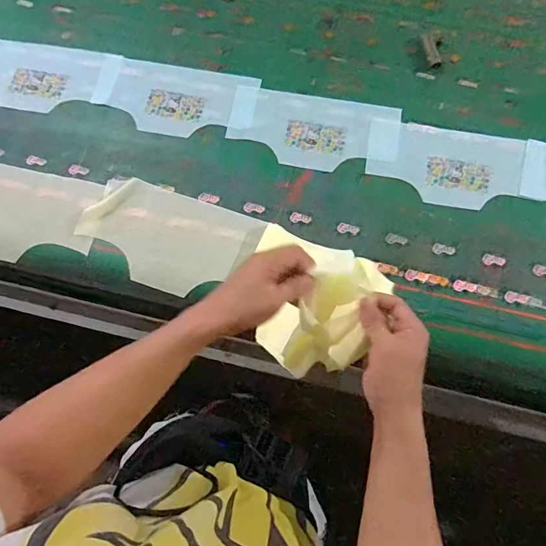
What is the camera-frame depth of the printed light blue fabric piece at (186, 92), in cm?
74.3
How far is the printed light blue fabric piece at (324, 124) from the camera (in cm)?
71.9
